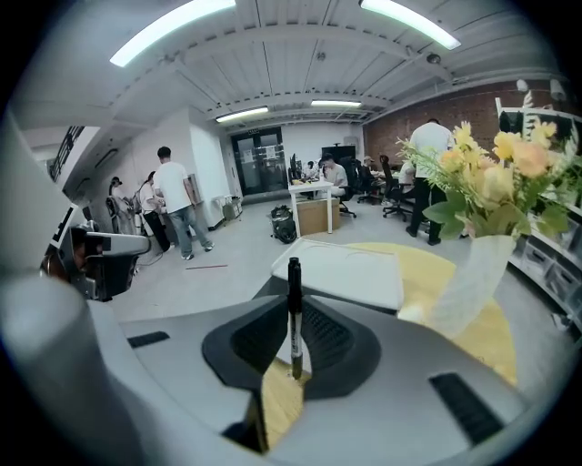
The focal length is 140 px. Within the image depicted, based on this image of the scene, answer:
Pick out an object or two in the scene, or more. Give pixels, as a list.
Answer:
- black marker pen [294,299]

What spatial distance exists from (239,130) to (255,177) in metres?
1.756

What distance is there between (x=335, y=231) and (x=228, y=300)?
1701mm

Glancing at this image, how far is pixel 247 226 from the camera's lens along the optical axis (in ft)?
9.114

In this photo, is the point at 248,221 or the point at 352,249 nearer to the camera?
the point at 352,249

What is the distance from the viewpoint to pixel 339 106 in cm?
303.9

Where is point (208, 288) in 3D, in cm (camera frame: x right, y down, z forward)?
(-93.1, 65.7, 125.0)

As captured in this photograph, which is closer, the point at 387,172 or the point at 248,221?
the point at 387,172

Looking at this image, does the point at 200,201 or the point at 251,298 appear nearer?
the point at 251,298

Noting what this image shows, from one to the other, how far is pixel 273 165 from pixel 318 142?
1830 mm

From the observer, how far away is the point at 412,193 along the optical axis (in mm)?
1852

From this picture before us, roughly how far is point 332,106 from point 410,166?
9.543 ft

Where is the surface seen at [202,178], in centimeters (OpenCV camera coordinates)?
(-198.7, -103.2, 249.5)

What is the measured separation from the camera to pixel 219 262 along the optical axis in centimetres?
167.0

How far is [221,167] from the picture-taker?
3.388 metres

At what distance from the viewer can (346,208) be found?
8.435ft

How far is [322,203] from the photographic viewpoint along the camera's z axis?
1942 mm

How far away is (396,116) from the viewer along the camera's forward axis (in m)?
2.511
